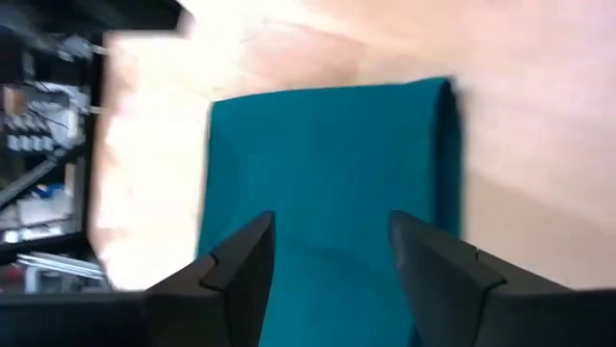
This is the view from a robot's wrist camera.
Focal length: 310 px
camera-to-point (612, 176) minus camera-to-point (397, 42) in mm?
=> around -59 millimetres
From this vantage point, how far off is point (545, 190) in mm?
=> around 144 millimetres
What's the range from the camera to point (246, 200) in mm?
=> around 280 millimetres
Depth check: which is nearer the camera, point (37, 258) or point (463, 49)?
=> point (463, 49)
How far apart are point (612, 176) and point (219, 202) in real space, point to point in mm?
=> around 275 millimetres
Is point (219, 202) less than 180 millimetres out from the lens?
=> no
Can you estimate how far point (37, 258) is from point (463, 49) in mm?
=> around 788 millimetres
